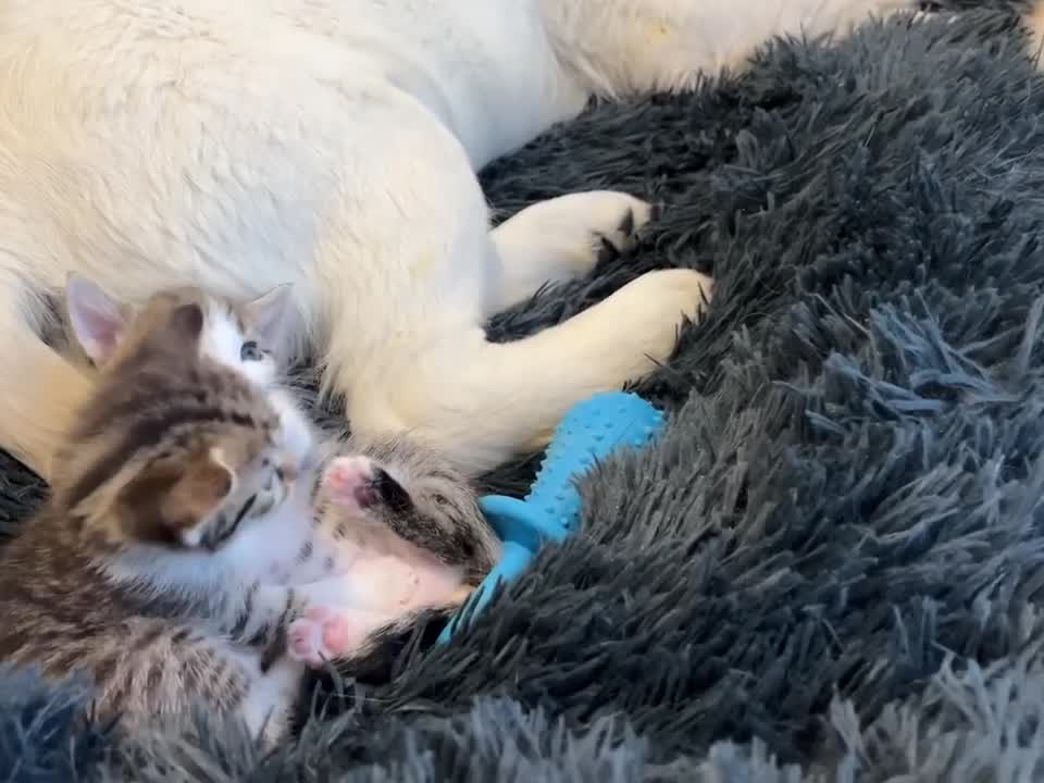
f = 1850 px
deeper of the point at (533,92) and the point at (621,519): point at (533,92)
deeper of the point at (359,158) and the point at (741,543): point at (359,158)
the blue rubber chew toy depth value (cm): 73.1
